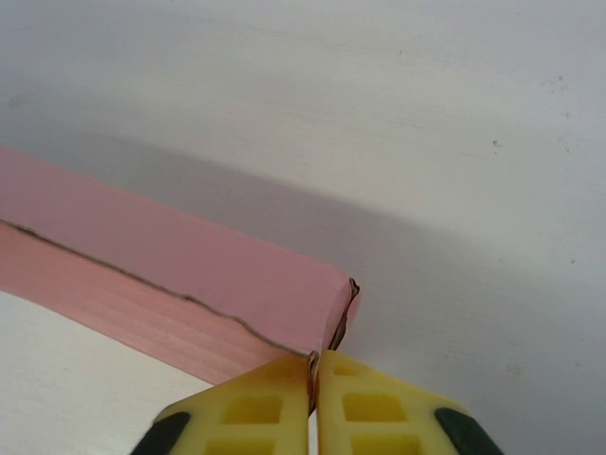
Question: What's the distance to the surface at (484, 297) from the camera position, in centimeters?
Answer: approximately 20.0 centimeters

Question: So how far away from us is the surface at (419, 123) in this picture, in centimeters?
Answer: approximately 24.3 centimeters

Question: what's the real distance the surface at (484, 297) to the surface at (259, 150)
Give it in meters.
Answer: approximately 0.160 meters

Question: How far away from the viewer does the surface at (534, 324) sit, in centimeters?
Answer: approximately 19.3 centimeters

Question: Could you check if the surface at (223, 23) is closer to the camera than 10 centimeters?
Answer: no

